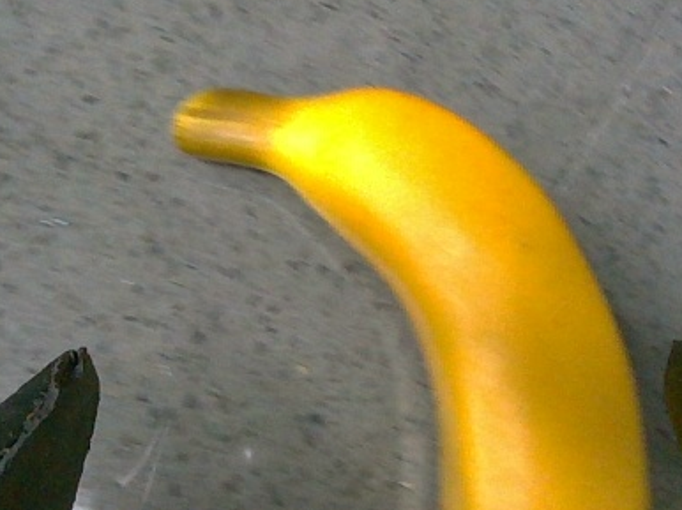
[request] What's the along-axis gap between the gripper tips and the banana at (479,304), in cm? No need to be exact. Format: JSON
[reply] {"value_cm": 3}
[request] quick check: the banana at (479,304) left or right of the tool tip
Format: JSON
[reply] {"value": "right"}
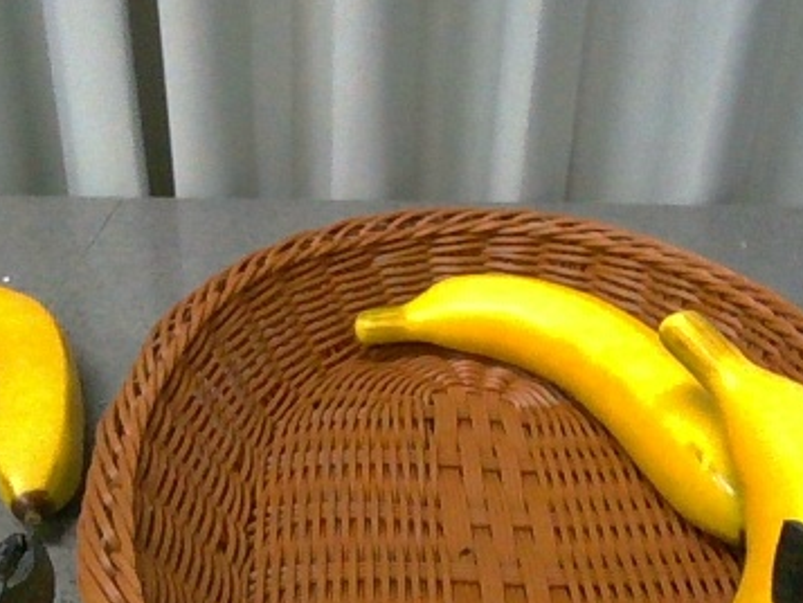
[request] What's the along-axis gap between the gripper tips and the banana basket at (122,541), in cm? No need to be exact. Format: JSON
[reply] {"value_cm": 11}
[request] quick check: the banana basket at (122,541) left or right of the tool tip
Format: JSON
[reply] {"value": "left"}
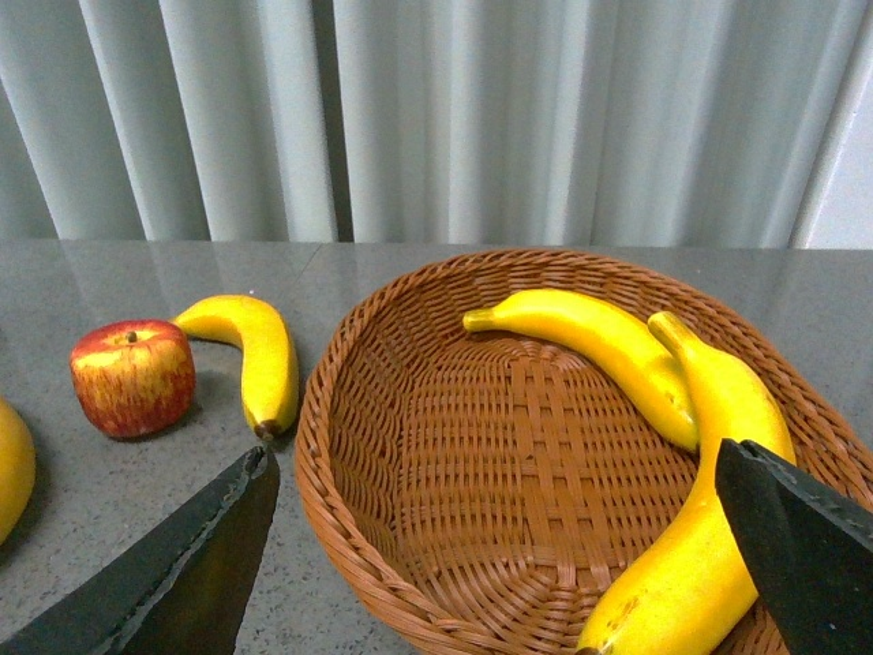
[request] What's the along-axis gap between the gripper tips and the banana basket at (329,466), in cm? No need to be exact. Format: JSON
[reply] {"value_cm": 10}
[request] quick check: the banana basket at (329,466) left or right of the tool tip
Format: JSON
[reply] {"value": "left"}
